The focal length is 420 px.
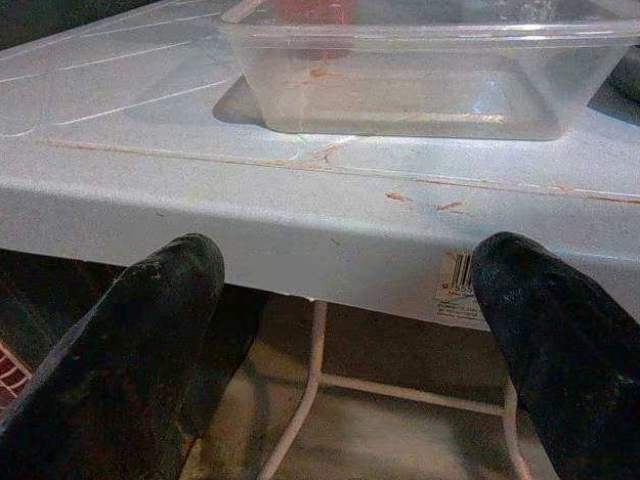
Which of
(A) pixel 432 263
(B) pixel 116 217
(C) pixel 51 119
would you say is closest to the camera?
(A) pixel 432 263

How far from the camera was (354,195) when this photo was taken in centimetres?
15.8

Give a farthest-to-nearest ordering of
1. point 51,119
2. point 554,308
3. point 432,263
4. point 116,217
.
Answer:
1. point 51,119
2. point 116,217
3. point 432,263
4. point 554,308

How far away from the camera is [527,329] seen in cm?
7.8

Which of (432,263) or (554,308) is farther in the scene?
(432,263)

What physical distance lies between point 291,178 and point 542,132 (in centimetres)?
11.1

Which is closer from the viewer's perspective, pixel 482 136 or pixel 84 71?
pixel 482 136

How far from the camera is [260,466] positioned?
807 mm

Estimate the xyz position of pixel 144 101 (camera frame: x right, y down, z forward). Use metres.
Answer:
(-0.105, -0.083, 0.249)

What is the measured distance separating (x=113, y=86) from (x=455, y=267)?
25.6 centimetres

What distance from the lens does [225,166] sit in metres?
0.183

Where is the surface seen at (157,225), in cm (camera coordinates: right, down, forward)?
(-6.6, -0.6, 16.8)

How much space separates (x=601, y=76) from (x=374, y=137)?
3.59 inches

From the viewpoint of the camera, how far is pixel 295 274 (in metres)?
0.162

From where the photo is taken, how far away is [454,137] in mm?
190

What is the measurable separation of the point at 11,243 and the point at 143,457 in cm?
18.1

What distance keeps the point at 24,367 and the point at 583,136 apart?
52.2 cm

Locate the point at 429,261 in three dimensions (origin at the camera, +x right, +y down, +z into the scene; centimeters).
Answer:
(3.7, 0.7, 14.0)

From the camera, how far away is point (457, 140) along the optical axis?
0.618 ft

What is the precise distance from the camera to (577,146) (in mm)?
177

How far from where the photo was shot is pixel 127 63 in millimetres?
323

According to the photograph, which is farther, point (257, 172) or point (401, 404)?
point (401, 404)

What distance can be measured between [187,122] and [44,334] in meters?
0.365
